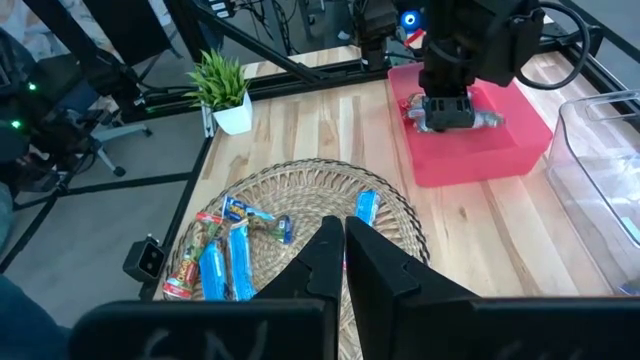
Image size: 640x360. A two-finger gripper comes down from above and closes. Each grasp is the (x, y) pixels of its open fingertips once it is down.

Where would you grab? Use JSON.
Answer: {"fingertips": [[350, 209], [387, 209]]}

